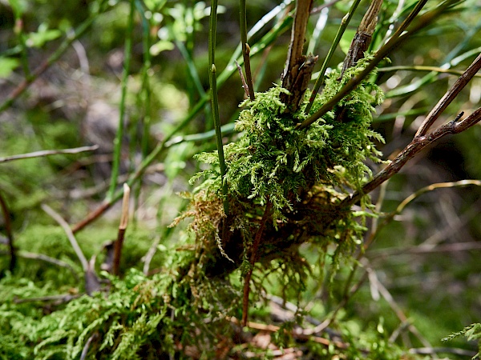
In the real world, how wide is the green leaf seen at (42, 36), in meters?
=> Looks like 0.014 m.
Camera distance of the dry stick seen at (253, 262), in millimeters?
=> Roughly 223 mm from the viewpoint.
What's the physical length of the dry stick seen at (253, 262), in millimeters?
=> around 57 mm
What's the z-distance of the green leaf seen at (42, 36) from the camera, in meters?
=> Depth: 0.391 m.
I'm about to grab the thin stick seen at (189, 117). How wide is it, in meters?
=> Roughly 0.003 m.
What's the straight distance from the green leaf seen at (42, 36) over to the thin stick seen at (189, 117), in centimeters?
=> Approximately 17.6 cm.
